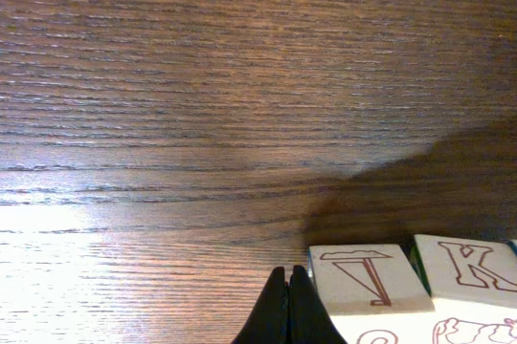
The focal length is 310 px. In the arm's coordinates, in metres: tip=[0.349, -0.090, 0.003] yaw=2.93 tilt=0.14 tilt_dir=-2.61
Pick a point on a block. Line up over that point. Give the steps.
Block: pixel (373, 295)
Spot straight below the gripper: (286, 257)
Offset right in the image ~ 0.022 m
Offset up in the image ~ 0.003 m
Image right, in the arm's axes = (cos(yaw), sin(yaw)) = (cos(2.93), sin(2.93)) = (-0.978, 0.210)
Image up, in the arm's axes = (-sin(yaw), cos(yaw)) = (-0.210, -0.978)
Move = offset right * image right + offset up * image up = 0.022 * (-0.978, 0.210) + 0.003 * (-0.210, -0.978) = (-0.022, 0.002) m
New position = tip + move = (0.349, -0.090) + (-0.022, 0.002) = (0.327, -0.088) m
Distance to move = sqrt((-0.022)**2 + 0.002**2) = 0.022 m
Already lined up (within 0.02 m)? 0.022 >= 0.02, so no
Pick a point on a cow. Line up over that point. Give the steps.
Cow: pixel (455, 331)
Spot straight below the gripper: (286, 257)
Offset right in the image ~ 0.047 m
Offset up in the image ~ -0.009 m
Image right, in the arm's axes = (cos(yaw), sin(yaw)) = (cos(2.93), sin(2.93)) = (-0.978, 0.210)
Image up, in the arm's axes = (-sin(yaw), cos(yaw)) = (-0.210, -0.978)
Move = offset right * image right + offset up * image up = 0.047 * (-0.978, 0.210) + (-0.009) * (-0.210, -0.978) = (-0.044, 0.019) m
New position = tip + move = (0.349, -0.090) + (-0.044, 0.019) = (0.305, -0.071) m
Distance to move = sqrt((-0.044)**2 + 0.019**2) = 0.048 m
Already lined up (within 0.02 m)? 0.048 >= 0.02, so no
